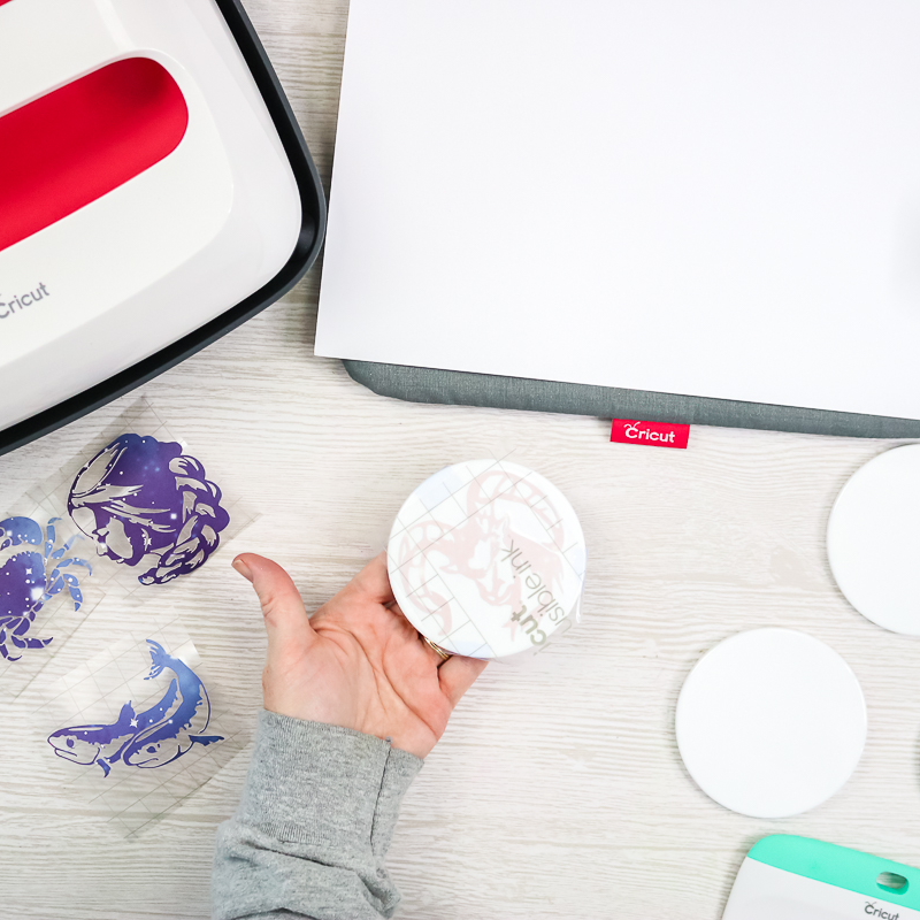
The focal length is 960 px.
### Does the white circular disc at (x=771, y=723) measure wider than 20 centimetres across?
no

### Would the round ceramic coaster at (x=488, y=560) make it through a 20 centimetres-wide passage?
yes

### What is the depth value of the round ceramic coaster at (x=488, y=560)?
The round ceramic coaster at (x=488, y=560) sits about 43.8 centimetres away.

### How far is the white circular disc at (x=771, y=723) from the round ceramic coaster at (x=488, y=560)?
Somewhere around 16.5 centimetres.

